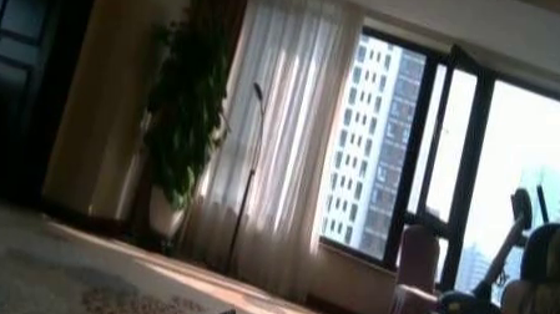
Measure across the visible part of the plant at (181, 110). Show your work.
Actual size: about 60.9 cm
Opposite edges: (147, 108), (221, 114)
Size in pixels = sqrt((221 - 147)^2 + (114 - 108)^2) = 74 px
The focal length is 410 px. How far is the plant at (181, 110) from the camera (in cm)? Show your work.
Distance from the camera = focal length * actual size / size in pixels = 410 * 60.9 / 74 = 337.4 cm
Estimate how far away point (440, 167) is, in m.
4.077
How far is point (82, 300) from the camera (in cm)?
171.2
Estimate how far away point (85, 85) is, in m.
3.253
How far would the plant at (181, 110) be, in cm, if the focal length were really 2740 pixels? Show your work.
Distance from the camera = focal length * actual size / size in pixels = 2740 * 60.9 / 74 = 2254.9 cm
